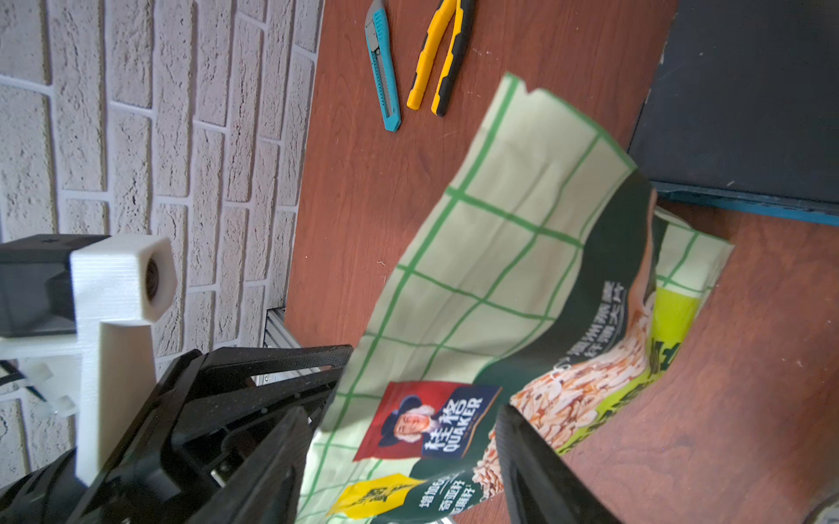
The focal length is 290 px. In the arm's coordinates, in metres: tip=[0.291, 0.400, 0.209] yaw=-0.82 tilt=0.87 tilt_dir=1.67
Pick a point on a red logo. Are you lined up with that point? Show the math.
Red logo: at (431, 423)
Where the gripper would land if lowered straight down: (429, 412)
Error right in the image ≈ -0.003 m
Error up in the image ≈ -0.006 m
Image right, in the arm's axes = (cos(yaw), sin(yaw)) = (cos(-0.82), sin(-0.82)) = (0.682, -0.731)
Image up, in the arm's axes = (-sin(yaw), cos(yaw)) = (0.731, 0.682)
Move = error right × image right + error up × image up = -0.003 × (0.682, -0.731) + (-0.006) × (0.731, 0.682) = (-0.006, -0.002) m
Target = tip + move = (0.291, 0.400) + (-0.006, -0.002) = (0.285, 0.398) m
Distance to move = √((-0.006)² + (-0.002)²) = 0.006 m
Lined up (within 0.02 m)? 0.006 < 0.02, so yes
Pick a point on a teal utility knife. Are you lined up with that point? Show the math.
Teal utility knife: at (384, 77)
Where the gripper would land if lowered straight down: (429, 412)
Error right in the image ≈ -0.206 m
Error up in the image ≈ 0.269 m
Image right, in the arm's axes = (cos(yaw), sin(yaw)) = (cos(-0.82), sin(-0.82)) = (0.682, -0.731)
Image up, in the arm's axes = (-sin(yaw), cos(yaw)) = (0.731, 0.682)
Move = error right × image right + error up × image up = -0.206 × (0.682, -0.731) + 0.269 × (0.731, 0.682) = (0.056, 0.334) m
Target = tip + move = (0.291, 0.400) + (0.056, 0.334) = (0.347, 0.734) m
Distance to move = √(0.056² + 0.334²) = 0.339 m
Lined up (within 0.02 m)? 0.339 ≥ 0.02, so no
